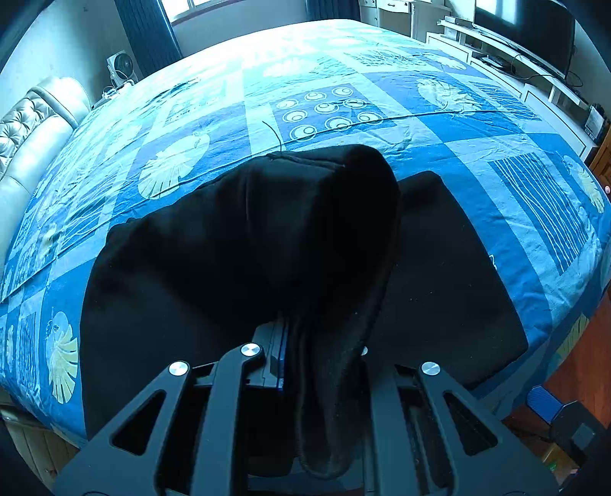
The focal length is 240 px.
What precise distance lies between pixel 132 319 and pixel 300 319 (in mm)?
131

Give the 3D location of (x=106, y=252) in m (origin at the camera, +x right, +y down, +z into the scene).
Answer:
(-0.184, 0.006, 0.159)

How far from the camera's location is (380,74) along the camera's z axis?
1.127 ft

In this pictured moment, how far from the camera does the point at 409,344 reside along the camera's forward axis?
11.2 centimetres

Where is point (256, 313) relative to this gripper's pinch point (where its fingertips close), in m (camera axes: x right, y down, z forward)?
(-0.028, 0.004, 0.000)

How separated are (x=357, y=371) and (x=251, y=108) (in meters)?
0.38

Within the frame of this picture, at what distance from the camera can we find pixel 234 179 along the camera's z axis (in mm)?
119

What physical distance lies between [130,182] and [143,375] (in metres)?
0.30

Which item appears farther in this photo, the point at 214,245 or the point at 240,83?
the point at 240,83

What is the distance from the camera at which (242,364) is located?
0.237ft

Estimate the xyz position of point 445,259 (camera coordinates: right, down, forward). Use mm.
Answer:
(88, 9, 130)

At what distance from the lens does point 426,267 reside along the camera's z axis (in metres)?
0.13

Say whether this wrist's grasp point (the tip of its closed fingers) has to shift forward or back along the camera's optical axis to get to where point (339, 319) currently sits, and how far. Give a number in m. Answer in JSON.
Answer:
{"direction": "back", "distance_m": 0.034}

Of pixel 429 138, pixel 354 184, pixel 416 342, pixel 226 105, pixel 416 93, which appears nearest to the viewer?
pixel 354 184

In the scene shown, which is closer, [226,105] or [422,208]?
[422,208]

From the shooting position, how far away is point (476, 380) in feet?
0.30

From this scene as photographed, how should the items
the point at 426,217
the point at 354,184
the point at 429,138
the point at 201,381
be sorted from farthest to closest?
the point at 429,138 → the point at 426,217 → the point at 354,184 → the point at 201,381

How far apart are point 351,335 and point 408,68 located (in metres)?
0.55

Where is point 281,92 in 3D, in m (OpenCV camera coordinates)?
(-0.042, -0.265, 0.339)

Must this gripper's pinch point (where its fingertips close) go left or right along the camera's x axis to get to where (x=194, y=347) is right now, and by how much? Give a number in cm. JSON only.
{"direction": "left", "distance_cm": 6.8}

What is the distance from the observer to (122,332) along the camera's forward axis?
0.419 ft

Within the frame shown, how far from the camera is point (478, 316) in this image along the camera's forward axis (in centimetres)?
11.1

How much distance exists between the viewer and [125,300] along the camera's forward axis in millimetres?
139

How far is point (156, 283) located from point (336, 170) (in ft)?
0.47

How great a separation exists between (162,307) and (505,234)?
0.954ft

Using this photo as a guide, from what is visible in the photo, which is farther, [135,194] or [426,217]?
[135,194]

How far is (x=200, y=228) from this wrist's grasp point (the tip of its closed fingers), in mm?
78
